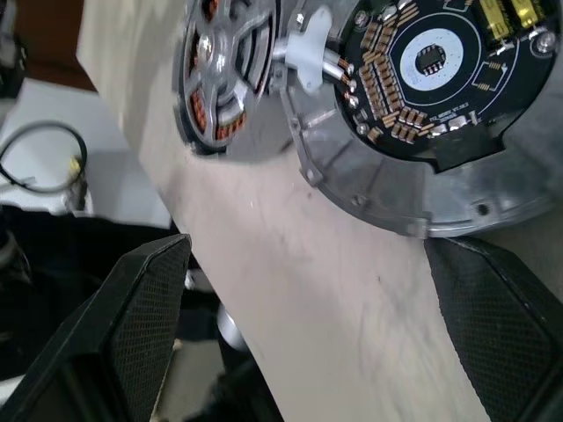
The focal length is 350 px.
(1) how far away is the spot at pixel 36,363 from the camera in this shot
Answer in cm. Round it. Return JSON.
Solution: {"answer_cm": 6}
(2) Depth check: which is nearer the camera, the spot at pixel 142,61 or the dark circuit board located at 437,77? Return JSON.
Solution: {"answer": "dark circuit board located at 437,77"}
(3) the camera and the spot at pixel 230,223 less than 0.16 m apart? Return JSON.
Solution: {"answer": false}
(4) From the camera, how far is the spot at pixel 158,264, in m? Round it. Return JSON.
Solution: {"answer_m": 0.08}
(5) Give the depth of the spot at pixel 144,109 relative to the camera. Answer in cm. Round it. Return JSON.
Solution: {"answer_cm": 31}
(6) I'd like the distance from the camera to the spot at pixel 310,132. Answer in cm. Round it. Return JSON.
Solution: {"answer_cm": 11}
